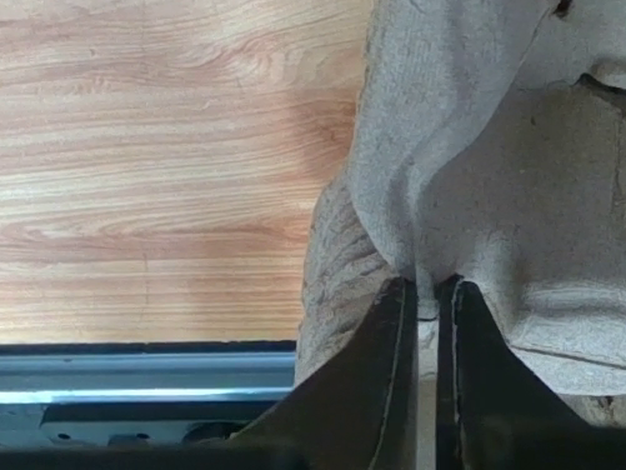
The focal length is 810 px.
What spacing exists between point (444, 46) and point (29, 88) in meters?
0.190

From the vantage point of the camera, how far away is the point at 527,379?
9.2 cm

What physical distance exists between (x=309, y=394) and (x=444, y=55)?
0.046 m

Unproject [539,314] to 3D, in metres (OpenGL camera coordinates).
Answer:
(0.042, -0.015, -0.144)

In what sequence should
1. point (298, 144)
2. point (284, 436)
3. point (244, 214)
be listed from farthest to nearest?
1. point (244, 214)
2. point (298, 144)
3. point (284, 436)

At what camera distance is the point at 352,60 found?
23.6 cm

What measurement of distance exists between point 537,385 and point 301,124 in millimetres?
178

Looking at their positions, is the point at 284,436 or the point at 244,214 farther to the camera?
the point at 244,214

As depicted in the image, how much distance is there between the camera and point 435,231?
0.135m

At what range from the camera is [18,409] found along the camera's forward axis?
426mm

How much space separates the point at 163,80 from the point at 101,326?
14.8 cm

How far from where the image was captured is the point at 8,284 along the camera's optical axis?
346 millimetres

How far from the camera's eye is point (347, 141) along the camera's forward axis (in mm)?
262

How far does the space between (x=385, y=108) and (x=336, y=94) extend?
0.137m

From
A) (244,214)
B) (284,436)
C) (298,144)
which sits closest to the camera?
(284,436)

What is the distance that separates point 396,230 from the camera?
0.419 ft

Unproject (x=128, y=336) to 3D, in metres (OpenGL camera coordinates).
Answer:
(-0.079, -0.044, -0.369)

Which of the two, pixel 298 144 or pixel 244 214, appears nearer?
pixel 298 144

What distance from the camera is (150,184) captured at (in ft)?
0.945

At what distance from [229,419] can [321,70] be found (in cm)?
21.3

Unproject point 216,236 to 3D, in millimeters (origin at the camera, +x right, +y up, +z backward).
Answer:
(-34, 0, -307)

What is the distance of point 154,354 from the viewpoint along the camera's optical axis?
38.2 cm
